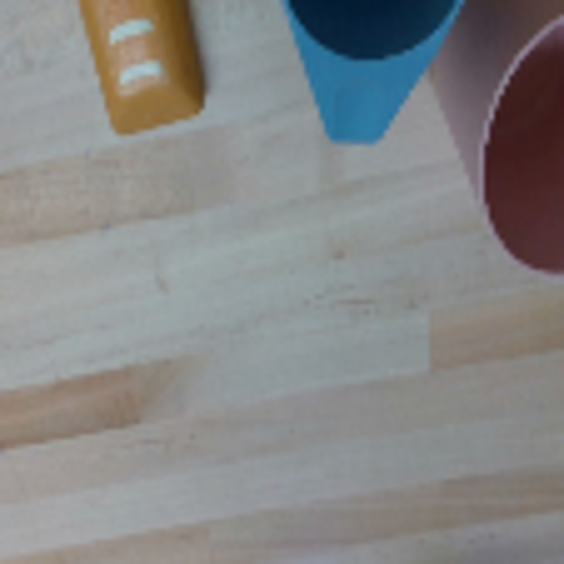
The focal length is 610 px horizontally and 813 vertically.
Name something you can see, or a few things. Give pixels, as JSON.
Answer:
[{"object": "blue cup", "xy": [361, 37]}, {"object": "yellow block", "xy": [137, 37]}, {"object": "pink mug", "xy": [551, 137]}]

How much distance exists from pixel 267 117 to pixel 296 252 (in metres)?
0.062

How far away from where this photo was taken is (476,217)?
0.339 meters

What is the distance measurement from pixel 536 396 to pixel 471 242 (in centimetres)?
9.7

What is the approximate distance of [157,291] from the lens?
0.358 meters

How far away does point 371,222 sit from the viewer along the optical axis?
0.341 m

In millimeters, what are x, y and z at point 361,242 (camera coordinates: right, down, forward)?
(45, -17, 345)

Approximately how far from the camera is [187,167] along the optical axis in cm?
32.8

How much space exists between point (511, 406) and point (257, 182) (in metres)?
0.195

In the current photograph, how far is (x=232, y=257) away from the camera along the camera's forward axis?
1.145 feet

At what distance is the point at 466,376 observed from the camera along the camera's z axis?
14.97 inches

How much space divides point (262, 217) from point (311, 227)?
28 millimetres

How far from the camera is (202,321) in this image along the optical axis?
14.40 inches

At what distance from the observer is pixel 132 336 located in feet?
1.213

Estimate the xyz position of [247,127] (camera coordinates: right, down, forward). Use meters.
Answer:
(-0.018, -0.060, 0.320)
